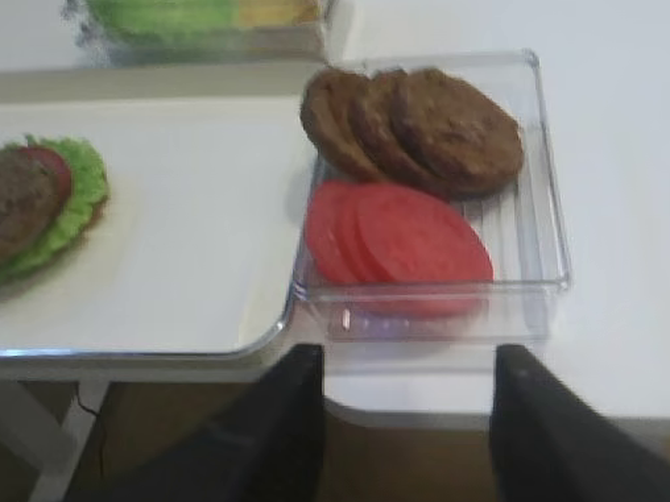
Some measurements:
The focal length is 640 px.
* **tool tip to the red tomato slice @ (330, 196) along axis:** 22.6cm
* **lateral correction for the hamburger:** Left
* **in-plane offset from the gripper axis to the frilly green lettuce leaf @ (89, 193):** 20.0cm to the left / 4.3cm down
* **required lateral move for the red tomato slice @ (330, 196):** Left
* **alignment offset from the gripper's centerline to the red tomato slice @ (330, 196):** 4.1cm to the left / 2.7cm down
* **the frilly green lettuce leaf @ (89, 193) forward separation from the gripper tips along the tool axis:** 29.0cm
